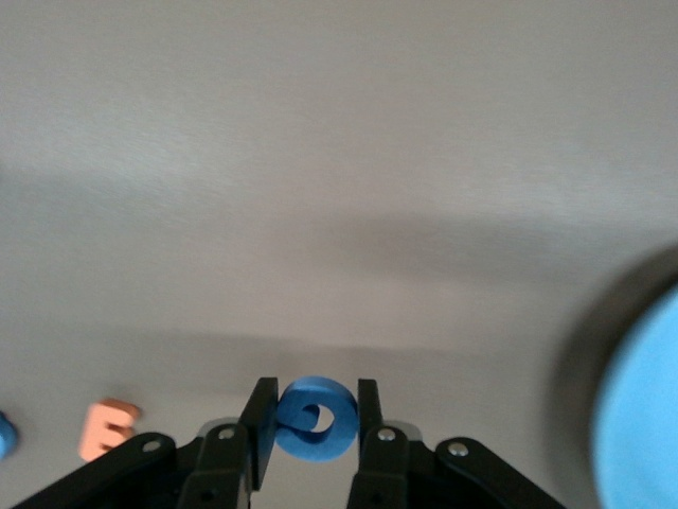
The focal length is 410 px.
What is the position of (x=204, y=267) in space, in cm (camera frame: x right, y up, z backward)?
(-6.8, -0.4, -20.2)

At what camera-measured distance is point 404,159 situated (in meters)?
0.20

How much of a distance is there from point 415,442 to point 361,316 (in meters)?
0.09

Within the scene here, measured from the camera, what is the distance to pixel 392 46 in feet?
0.63

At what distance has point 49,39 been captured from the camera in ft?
0.61

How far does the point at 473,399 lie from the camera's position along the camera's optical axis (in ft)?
0.71

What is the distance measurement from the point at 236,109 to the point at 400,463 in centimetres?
16.5

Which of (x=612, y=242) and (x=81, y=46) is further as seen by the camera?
(x=612, y=242)

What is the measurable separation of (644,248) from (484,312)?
8.9cm

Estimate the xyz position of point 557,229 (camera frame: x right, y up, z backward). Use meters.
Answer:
(0.109, 0.015, -0.207)

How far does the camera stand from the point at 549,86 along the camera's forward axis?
0.649 feet

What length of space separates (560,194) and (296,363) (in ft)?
0.52

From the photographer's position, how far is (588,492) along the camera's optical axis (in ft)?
0.74

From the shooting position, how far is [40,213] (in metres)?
0.20

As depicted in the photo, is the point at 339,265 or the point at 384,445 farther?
the point at 339,265

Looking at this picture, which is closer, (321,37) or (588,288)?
(321,37)

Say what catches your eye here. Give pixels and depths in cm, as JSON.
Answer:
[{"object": "round blue letter", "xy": [314, 421], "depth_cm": 15.0}]

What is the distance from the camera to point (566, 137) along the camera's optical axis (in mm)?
201
